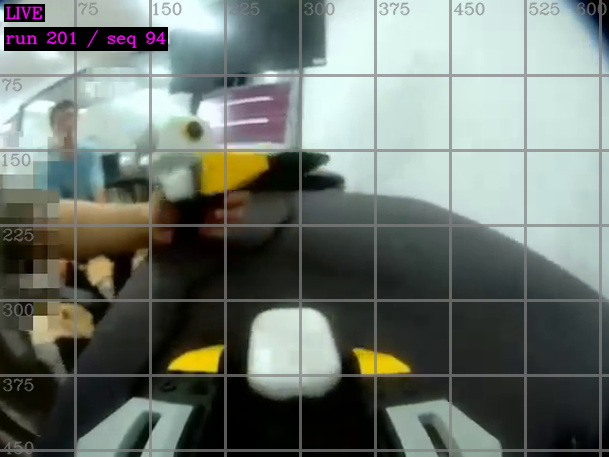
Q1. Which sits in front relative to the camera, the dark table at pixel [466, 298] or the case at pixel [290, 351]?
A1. case

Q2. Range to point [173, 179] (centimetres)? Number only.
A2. 16.5

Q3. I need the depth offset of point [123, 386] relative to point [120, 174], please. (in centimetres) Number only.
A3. -156.4

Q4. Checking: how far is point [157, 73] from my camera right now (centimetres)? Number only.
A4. 197.4

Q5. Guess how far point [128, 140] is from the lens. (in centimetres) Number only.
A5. 213.9

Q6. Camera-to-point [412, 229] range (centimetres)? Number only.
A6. 37.9

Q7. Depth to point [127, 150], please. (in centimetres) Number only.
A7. 217.0

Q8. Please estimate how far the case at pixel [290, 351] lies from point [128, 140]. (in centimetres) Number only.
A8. 319.0

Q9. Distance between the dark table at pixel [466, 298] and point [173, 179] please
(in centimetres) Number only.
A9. 27.8

